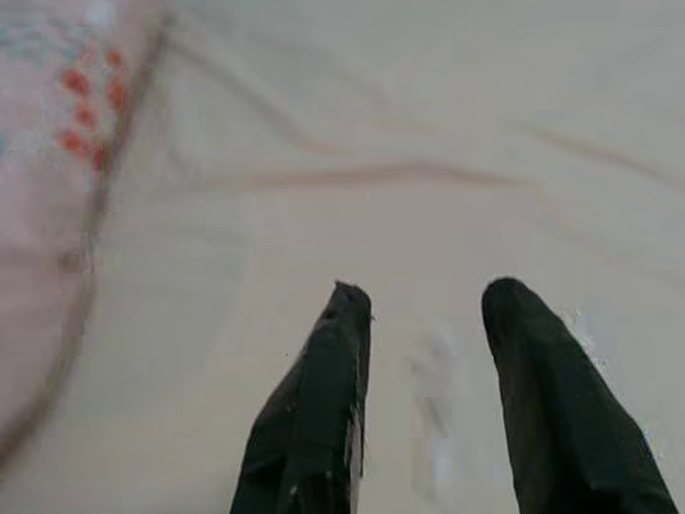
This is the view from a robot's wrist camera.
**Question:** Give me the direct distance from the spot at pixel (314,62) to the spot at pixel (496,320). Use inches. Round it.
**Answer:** 18 inches

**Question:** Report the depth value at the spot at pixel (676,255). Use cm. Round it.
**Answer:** 36 centimeters

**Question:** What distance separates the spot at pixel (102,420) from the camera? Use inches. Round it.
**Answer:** 13 inches

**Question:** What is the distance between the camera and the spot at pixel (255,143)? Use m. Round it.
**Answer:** 0.45 meters

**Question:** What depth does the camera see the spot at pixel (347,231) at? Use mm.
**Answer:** 396 millimeters

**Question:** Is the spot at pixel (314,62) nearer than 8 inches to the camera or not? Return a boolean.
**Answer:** false

